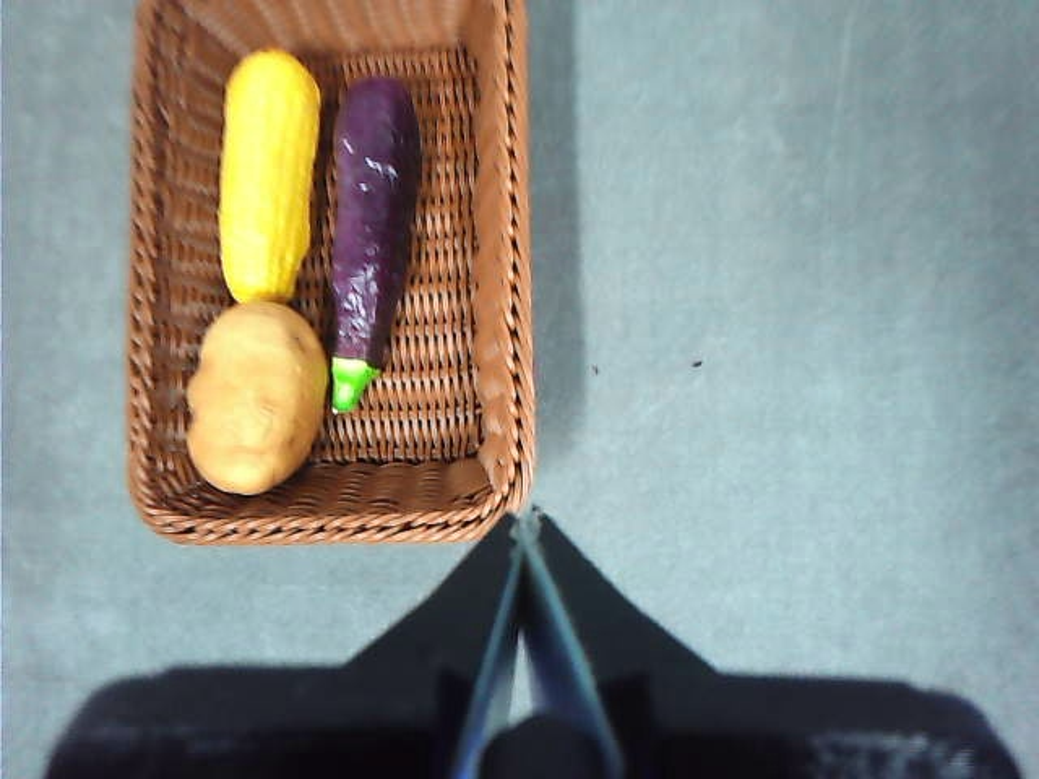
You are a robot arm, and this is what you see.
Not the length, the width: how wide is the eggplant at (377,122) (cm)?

3.7 centimeters.

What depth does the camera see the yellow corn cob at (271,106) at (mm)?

356 millimeters.

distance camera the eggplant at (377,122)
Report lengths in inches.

13.8 inches.

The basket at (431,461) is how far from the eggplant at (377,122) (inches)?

6.7 inches.

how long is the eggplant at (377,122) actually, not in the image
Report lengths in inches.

5.8 inches.

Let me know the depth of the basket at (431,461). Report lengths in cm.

38.5 centimeters.

